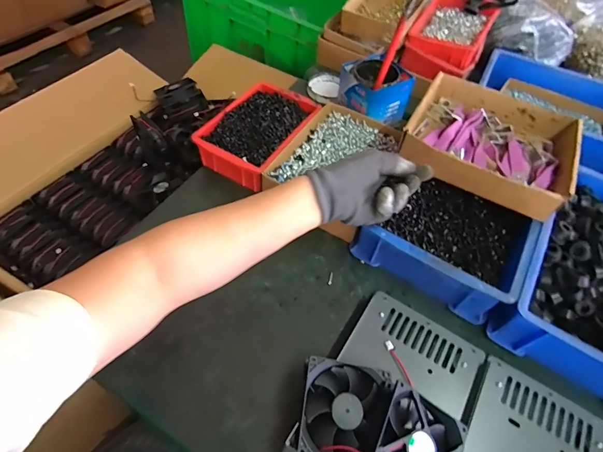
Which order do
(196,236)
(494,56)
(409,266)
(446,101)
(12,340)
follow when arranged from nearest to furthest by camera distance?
(12,340), (196,236), (409,266), (446,101), (494,56)

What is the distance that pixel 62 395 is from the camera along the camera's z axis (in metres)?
0.25

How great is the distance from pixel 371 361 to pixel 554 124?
446 millimetres

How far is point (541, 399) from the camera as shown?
0.42 m

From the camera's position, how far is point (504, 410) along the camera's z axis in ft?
1.34

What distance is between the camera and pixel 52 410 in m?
0.25

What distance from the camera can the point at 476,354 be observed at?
44.2 cm

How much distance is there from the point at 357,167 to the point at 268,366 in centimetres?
24.9

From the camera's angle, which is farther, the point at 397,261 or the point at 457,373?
the point at 397,261

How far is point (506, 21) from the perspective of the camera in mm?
834

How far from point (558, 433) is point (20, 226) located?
0.85 meters

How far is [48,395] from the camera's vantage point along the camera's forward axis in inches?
9.46

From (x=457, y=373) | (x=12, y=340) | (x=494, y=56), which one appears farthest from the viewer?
(x=494, y=56)

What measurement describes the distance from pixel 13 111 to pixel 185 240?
0.67 m

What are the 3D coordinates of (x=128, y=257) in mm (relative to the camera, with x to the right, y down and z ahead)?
(-158, 29, 334)

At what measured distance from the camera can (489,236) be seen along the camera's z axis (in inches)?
20.19

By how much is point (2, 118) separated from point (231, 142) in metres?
0.54

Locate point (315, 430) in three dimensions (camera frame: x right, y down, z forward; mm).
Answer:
(14, 198, 356)

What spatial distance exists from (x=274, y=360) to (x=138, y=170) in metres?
0.52

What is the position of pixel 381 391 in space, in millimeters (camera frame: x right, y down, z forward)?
(83, 172, 382)

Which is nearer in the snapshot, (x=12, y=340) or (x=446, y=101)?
(x=12, y=340)

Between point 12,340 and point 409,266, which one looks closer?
point 12,340

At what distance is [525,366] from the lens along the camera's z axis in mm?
445
